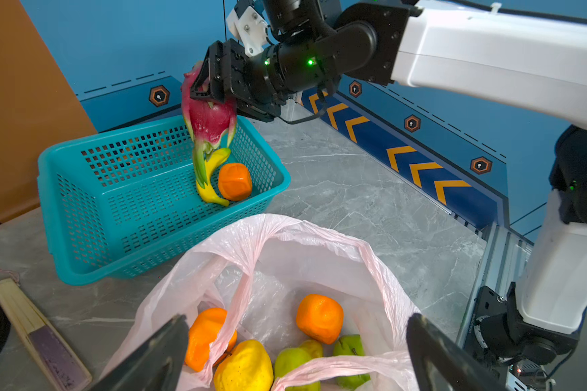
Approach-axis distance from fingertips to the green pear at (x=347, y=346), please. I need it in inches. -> 5.8 in
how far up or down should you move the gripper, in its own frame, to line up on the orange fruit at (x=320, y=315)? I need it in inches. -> Down 8.5 in
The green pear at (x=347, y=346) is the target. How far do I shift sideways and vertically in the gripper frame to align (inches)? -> Right 3.0 in and down 9.7 in
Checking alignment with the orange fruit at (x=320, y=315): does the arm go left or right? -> Right
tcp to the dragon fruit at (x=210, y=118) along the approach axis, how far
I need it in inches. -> 11.8 in
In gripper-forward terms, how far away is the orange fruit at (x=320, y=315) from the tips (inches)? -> 6.8 in
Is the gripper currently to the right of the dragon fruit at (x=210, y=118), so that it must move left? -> Yes
